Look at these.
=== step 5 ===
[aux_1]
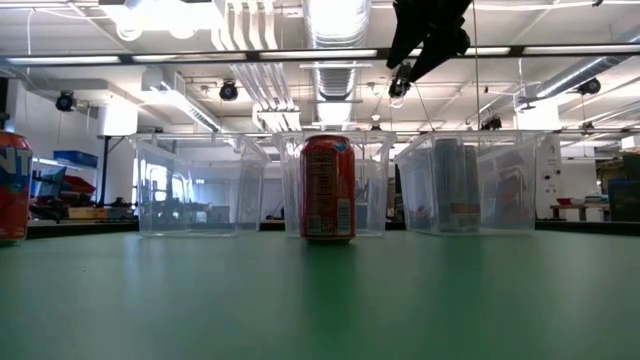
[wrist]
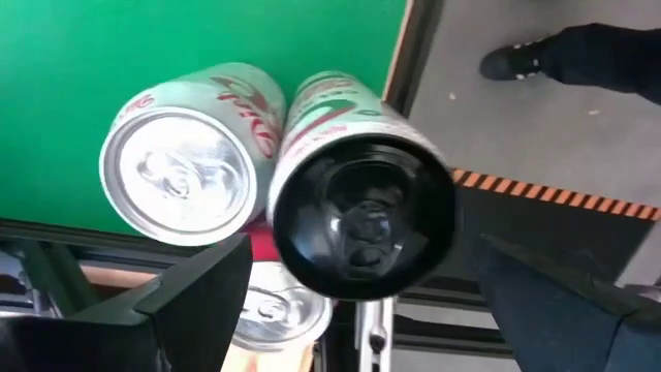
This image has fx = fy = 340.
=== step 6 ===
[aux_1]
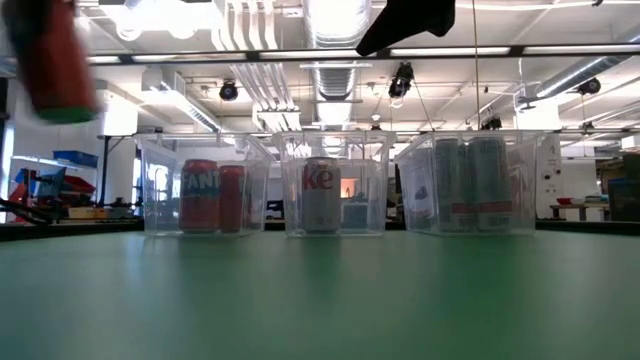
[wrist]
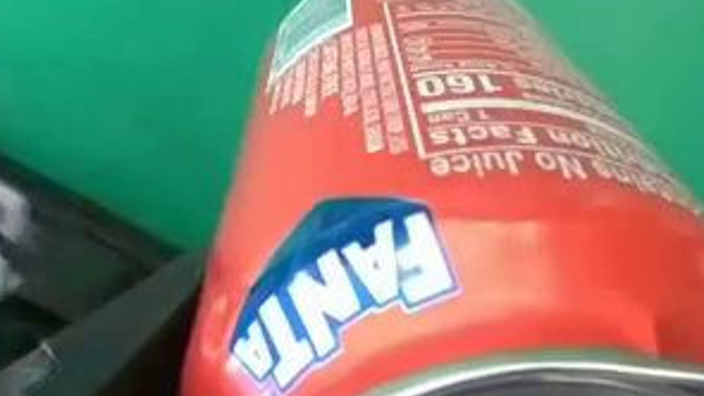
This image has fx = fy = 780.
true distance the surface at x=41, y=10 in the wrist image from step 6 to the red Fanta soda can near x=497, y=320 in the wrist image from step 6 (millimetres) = 277
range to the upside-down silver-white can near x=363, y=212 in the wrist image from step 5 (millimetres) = 92
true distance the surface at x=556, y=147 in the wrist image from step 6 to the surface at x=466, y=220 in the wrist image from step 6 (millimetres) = 16
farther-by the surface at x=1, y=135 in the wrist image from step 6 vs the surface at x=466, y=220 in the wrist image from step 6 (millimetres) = 244
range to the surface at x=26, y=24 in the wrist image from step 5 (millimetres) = 193
